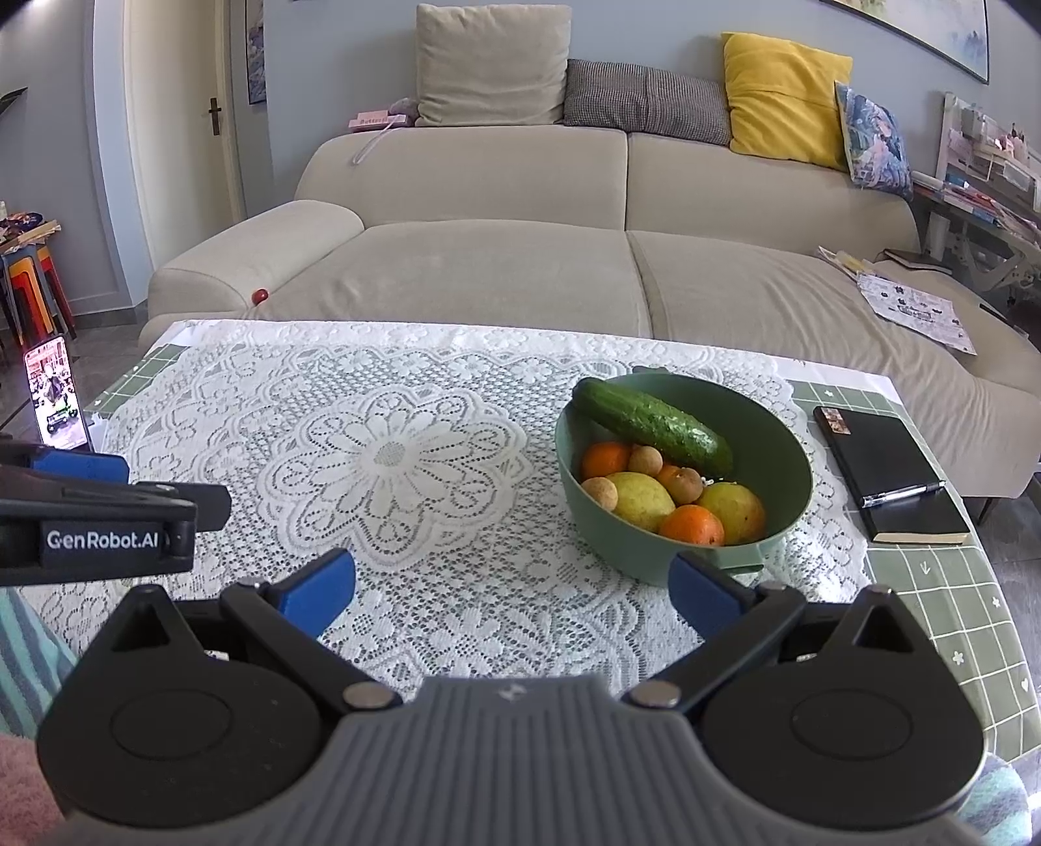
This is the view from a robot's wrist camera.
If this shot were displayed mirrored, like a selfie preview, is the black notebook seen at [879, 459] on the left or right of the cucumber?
left
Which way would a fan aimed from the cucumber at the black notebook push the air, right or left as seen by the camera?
right
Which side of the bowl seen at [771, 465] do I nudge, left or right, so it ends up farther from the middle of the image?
left
